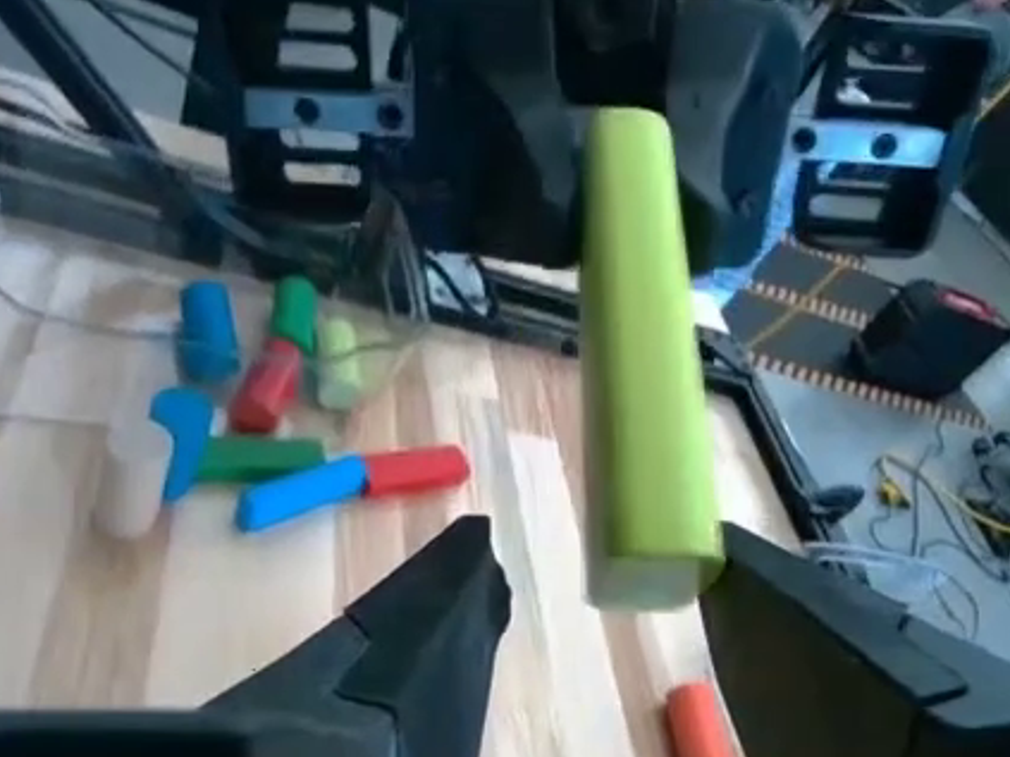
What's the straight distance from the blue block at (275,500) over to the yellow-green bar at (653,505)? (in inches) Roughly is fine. 15 in.
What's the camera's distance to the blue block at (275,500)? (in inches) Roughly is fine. 17 in.
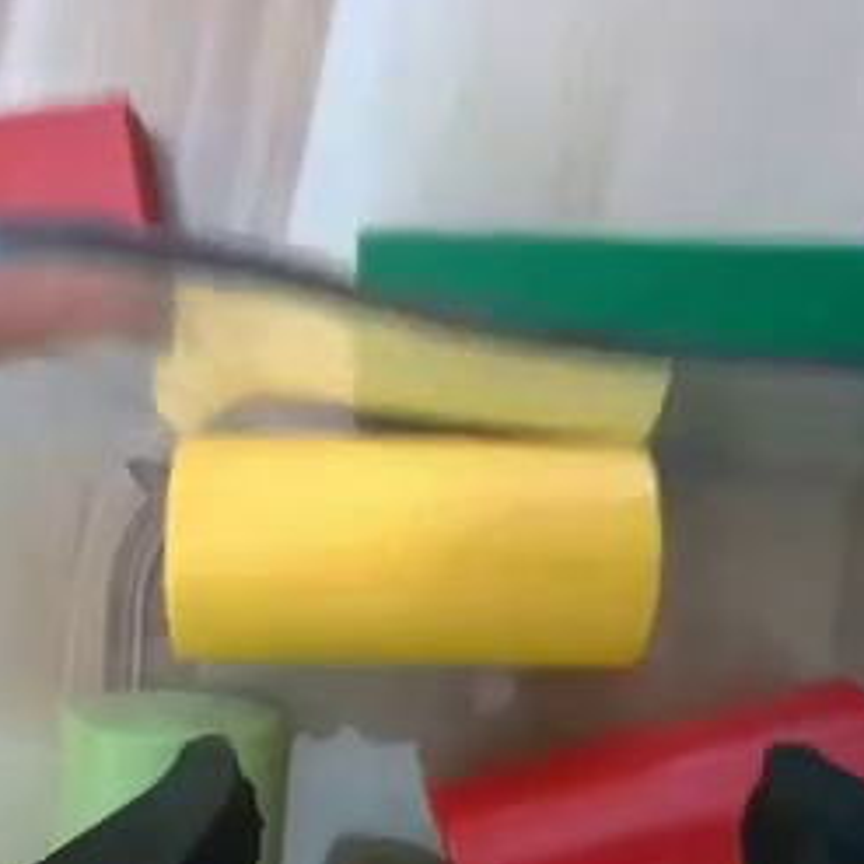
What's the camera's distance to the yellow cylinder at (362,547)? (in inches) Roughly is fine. 5 in.
